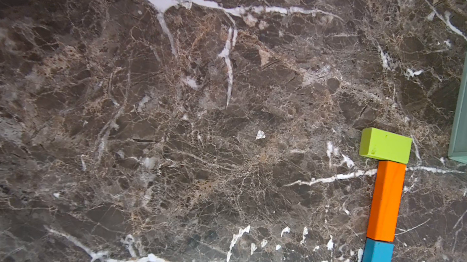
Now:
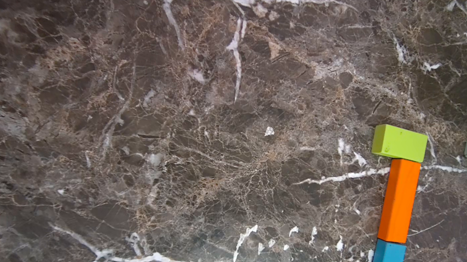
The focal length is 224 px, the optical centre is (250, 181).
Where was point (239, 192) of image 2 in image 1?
[232, 194]
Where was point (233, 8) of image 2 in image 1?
[224, 17]
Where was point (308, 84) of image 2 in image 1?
[297, 89]
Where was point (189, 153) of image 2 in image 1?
[183, 156]
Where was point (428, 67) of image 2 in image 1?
[411, 73]
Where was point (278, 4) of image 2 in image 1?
[267, 14]
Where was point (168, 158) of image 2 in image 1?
[162, 161]
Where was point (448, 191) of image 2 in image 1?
[433, 191]
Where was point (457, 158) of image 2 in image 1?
[441, 159]
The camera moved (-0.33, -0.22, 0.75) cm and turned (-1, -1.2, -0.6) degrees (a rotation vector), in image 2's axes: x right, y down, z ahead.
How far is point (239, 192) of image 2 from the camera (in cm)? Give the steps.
Same point in image 1: (232, 194)
Lens distortion: small
Without the rotation = (232, 194) rotated by (1, 1.2, 0.6) degrees = (237, 190)
Parallax in x = 237 - 239 = -2 px, too small to triangulate
Estimated depth: about 22.2 cm
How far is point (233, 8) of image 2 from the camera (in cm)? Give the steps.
Same point in image 1: (224, 17)
Lens distortion: small, but non-square pixels can throw off triangulation
Estimated depth: about 20.6 cm
